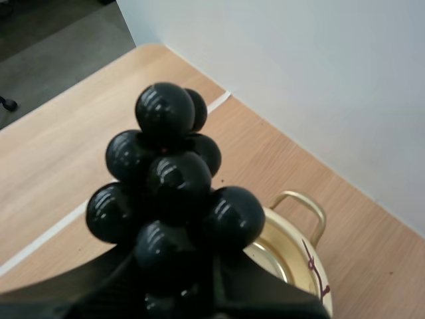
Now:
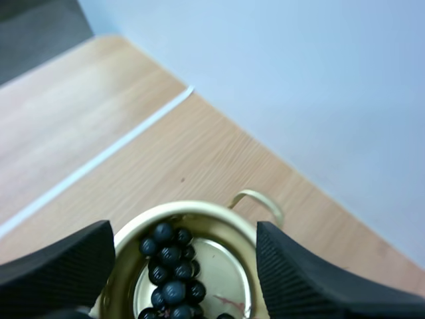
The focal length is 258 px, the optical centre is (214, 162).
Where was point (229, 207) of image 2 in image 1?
[271, 207]
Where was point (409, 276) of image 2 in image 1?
out of view
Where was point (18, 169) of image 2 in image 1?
[73, 169]
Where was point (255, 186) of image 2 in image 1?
[294, 187]
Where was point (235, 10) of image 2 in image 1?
[278, 17]
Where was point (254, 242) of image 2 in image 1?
[297, 241]
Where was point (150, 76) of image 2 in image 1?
[189, 81]
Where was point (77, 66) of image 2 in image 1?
[122, 74]
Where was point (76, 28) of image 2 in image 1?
[114, 37]
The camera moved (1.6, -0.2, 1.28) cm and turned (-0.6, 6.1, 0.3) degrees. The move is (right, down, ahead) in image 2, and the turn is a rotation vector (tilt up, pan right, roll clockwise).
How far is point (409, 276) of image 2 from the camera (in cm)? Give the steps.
Match in image 1: out of view, so can't triangulate
Depth ~ 28.6 cm
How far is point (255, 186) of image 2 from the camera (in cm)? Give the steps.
Match in image 1: (294, 187)
Lens distortion: small
With the camera's turn undone = (294, 187) rotated by (0.6, -6.1, -0.3) degrees = (265, 183)
Disparity in x = 265 - 255 = 10 px
Pixels from centre = 265 - 214 = 51 px
Depth = (focal length * move right - pixels from centre * move ahead) / disparity = (258 * 1.6 - 51 * 1.28) / 10 = (412.8 - 65.28) / 10 = 347.52 / 10 = 34.8 cm
